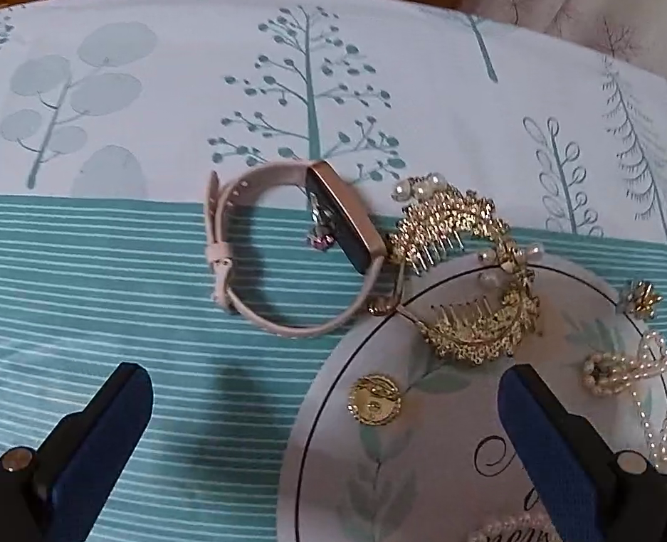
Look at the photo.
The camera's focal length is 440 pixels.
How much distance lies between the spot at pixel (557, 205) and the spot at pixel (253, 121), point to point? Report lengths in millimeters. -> about 152 millimeters
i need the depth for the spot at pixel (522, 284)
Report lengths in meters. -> about 0.177 meters
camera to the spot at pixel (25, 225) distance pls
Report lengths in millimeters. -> about 155 millimeters
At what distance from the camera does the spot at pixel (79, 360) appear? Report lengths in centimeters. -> about 14.4 centimeters
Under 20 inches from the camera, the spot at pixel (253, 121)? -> yes
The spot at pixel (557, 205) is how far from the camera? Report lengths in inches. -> about 7.8 inches
